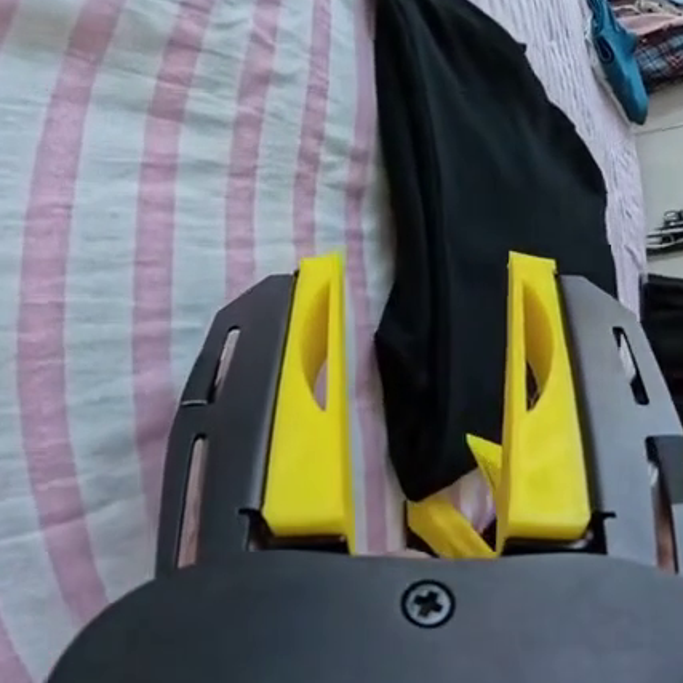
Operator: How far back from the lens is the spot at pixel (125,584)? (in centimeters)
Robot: 17.0 centimeters from the camera.
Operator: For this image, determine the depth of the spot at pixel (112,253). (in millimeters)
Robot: Estimated at 170 millimeters.
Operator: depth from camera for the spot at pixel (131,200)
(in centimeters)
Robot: Depth: 17.6 centimeters.
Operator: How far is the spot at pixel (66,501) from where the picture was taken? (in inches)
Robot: Roughly 6.1 inches from the viewpoint.
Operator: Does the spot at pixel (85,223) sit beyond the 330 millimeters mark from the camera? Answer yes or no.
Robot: No
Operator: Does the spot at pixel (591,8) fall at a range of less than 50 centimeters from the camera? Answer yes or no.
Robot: No
